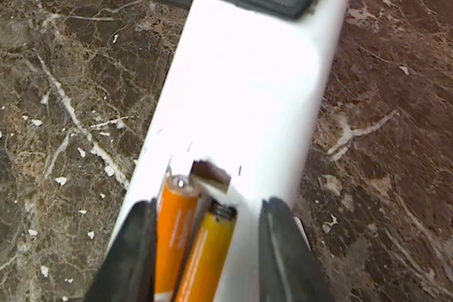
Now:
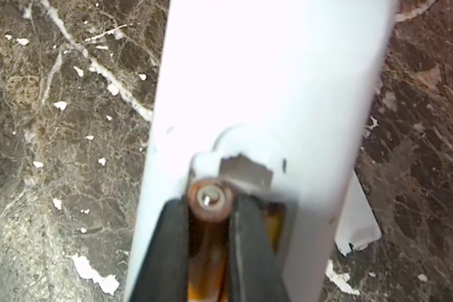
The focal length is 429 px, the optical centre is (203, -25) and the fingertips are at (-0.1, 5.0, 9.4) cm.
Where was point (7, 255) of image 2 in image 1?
out of view
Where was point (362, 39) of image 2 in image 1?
[302, 77]
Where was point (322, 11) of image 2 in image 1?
[276, 52]
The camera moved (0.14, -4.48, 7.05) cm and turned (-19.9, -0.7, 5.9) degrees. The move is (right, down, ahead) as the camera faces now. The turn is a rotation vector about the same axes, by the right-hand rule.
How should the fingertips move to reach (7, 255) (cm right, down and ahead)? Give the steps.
Match in image 1: out of view, so can't triangulate
Depth by eye ≈ 25.2 cm
Right of the camera ≈ -11.5 cm
Down from the camera ≈ 15.3 cm
Offset = (right, down, depth) - fingertips = (-11.5, 15.3, 25.2) - (-0.1, 5.0, 9.4) = (-11.4, 10.3, 15.8) cm
Between the fingers? no
